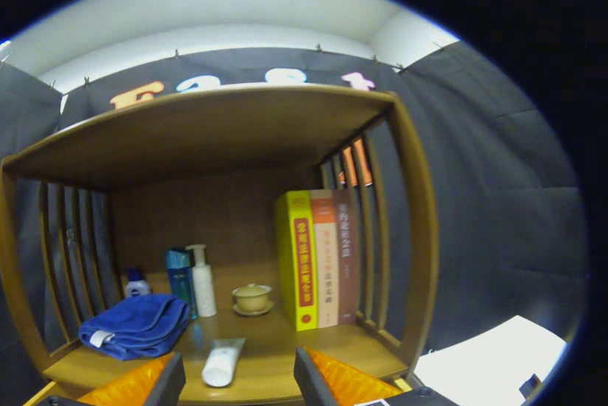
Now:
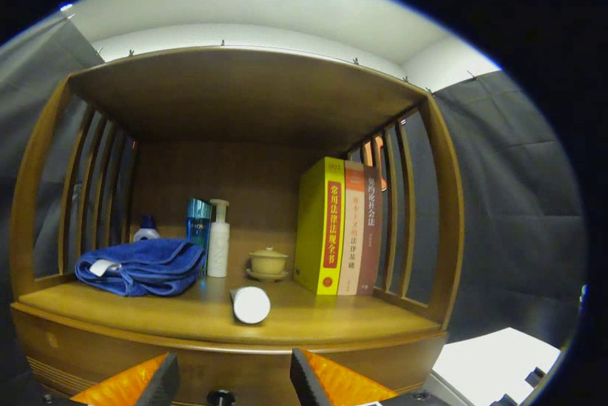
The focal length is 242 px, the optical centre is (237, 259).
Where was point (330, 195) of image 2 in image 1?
[298, 234]
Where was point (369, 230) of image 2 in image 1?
[344, 262]
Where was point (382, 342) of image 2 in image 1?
hidden
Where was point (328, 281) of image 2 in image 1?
[306, 318]
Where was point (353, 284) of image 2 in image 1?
[333, 316]
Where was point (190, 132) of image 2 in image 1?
[151, 177]
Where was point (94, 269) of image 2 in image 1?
[93, 341]
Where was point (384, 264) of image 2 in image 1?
[364, 294]
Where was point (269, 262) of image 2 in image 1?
[252, 300]
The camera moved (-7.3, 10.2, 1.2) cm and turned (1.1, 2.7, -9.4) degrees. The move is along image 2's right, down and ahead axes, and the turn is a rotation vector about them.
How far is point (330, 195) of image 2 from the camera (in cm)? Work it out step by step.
Match in image 1: (298, 234)
Lens distortion: too large to triangulate
Depth ≈ 38.4 cm
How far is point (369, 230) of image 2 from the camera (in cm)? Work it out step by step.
Match in image 1: (344, 262)
Lens distortion: too large to triangulate
Depth ≈ 38.8 cm
